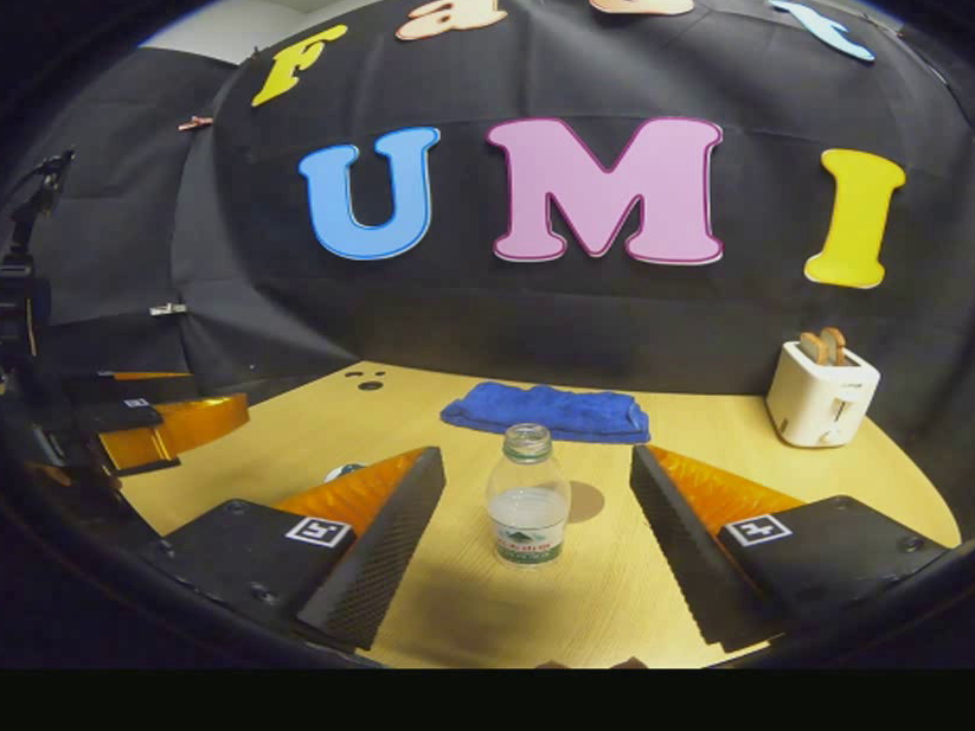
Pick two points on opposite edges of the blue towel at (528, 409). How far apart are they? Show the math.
Real size ≈ 35.3 cm
Endpoints: (454, 402), (648, 422)
Apparent size = √((648 - 454)² + (422 - 402)²) = 195 px
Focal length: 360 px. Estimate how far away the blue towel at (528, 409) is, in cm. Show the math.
Depth = focal length × real size / apparent size = 360 × 35.3 / 195 = 65.2 cm
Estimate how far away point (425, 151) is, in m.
0.533
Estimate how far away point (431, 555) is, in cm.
30.7
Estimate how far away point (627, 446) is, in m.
0.547
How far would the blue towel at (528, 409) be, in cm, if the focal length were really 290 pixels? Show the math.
Depth = focal length × real size / apparent size = 290 × 35.3 / 195 = 52.5 cm
